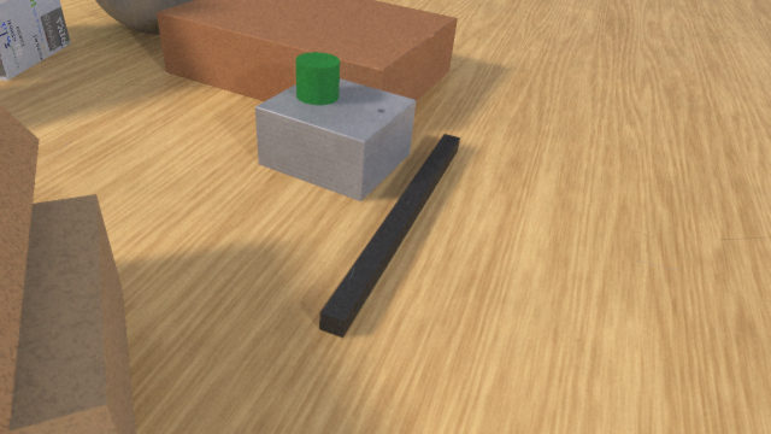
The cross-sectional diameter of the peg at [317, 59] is 24mm.
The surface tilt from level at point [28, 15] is 90 degrees.
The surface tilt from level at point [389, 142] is 90 degrees.
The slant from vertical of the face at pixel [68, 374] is 90 degrees.
